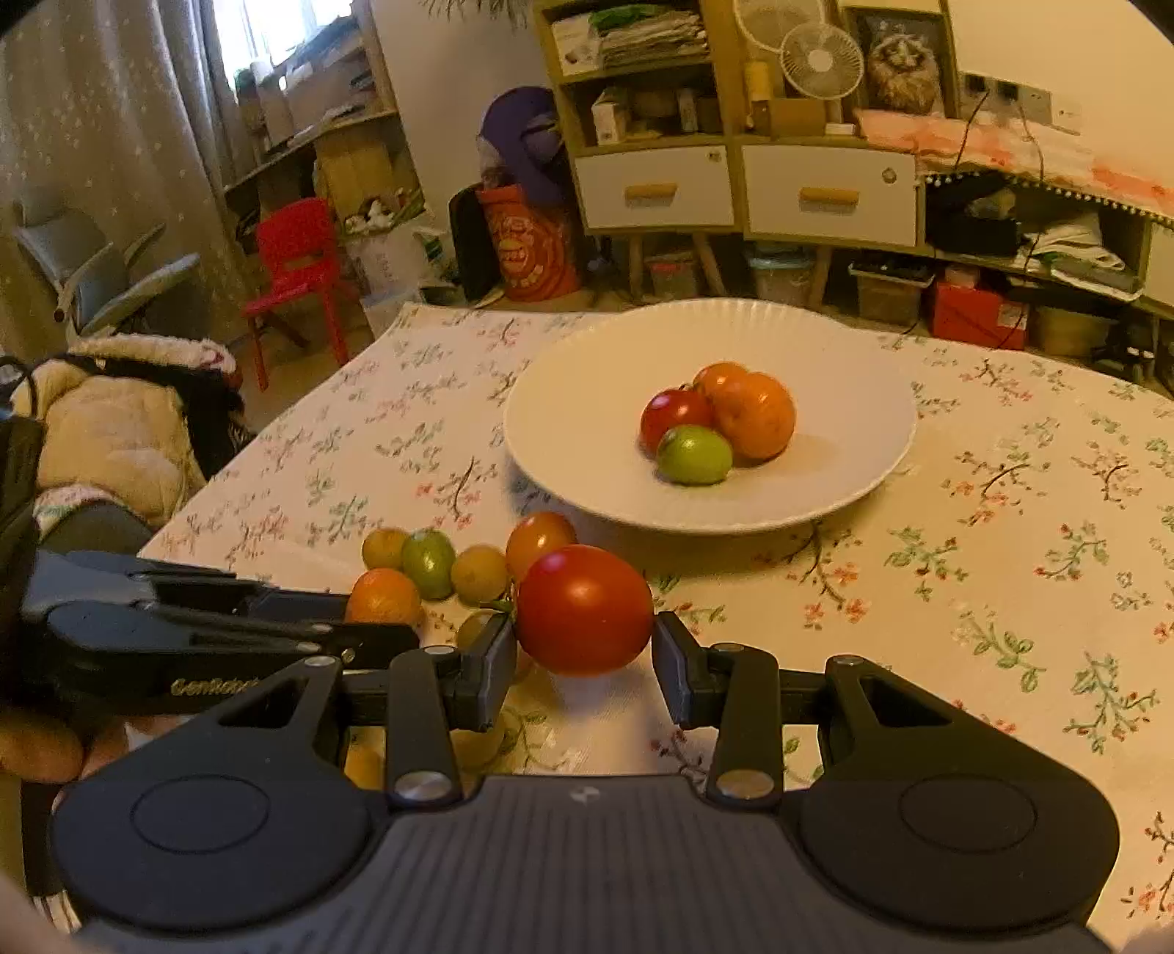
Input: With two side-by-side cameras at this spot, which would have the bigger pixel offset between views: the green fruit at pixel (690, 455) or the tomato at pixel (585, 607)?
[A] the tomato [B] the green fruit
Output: [A] the tomato
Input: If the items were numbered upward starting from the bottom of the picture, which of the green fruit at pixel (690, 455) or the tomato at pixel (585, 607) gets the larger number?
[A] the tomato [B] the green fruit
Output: [B] the green fruit
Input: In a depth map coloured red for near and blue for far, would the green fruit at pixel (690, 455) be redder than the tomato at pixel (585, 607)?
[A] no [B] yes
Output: [A] no
